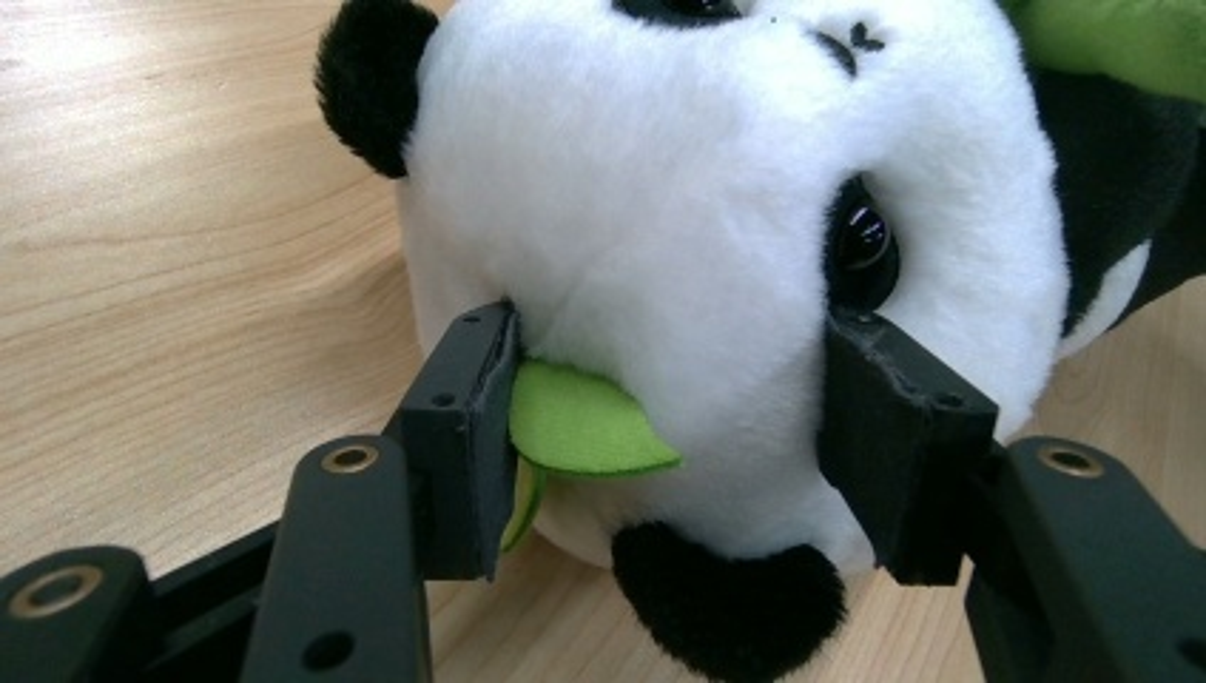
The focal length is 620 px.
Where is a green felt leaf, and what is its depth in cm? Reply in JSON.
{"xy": [584, 433], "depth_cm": 8.6}
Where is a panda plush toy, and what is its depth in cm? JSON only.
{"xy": [698, 172], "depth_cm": 8.7}
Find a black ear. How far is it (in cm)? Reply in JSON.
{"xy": [374, 41], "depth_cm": 9.8}
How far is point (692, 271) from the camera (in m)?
0.082
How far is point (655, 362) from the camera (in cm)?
8.6
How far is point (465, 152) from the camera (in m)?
0.093
